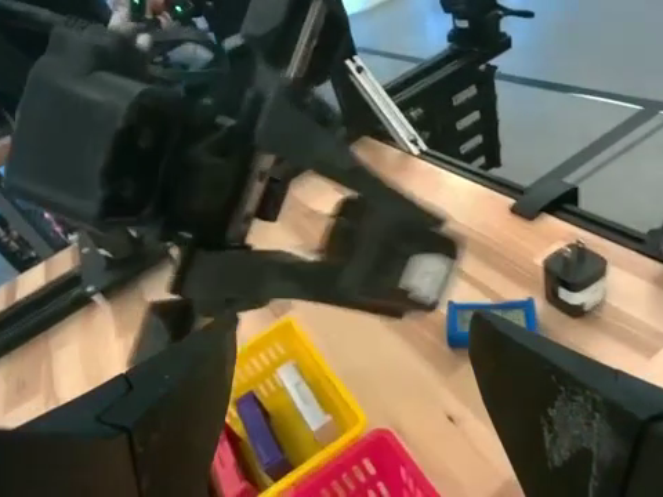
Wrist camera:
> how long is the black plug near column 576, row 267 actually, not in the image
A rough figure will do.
52 mm, roughly.
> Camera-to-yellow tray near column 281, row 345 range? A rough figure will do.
Around 339 mm.
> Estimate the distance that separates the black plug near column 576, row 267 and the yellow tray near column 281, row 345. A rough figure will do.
My estimate is 217 mm.
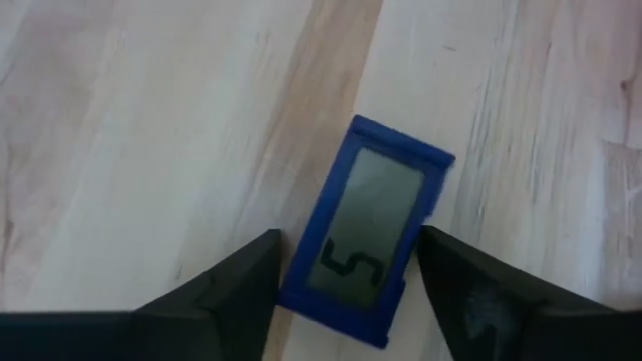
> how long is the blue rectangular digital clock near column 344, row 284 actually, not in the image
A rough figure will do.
58 mm, roughly.
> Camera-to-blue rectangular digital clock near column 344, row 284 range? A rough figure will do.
Around 91 mm.
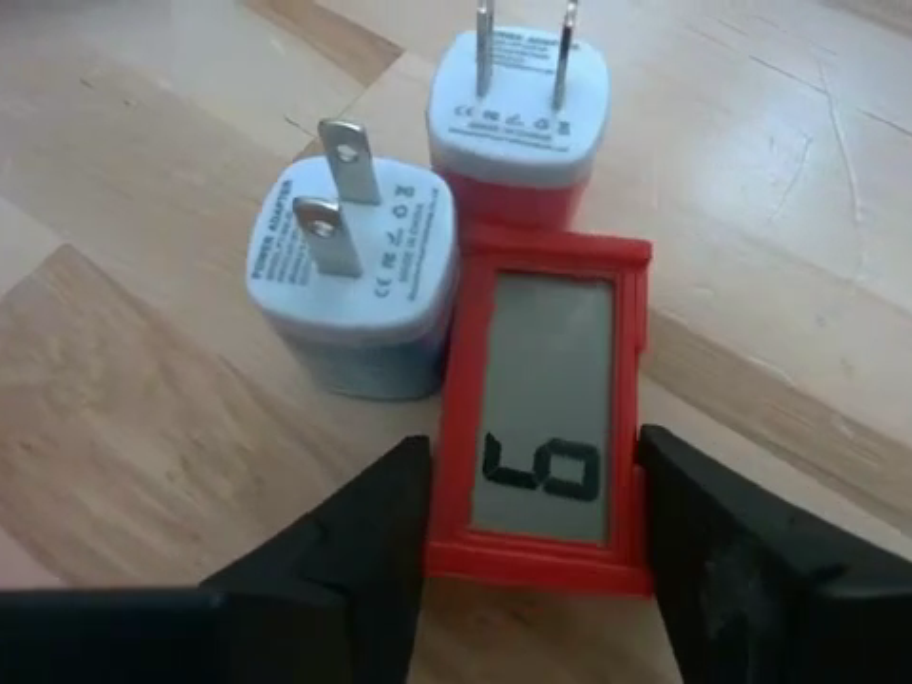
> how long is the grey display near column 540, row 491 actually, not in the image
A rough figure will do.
43 mm, roughly.
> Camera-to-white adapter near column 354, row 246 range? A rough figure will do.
Around 86 mm.
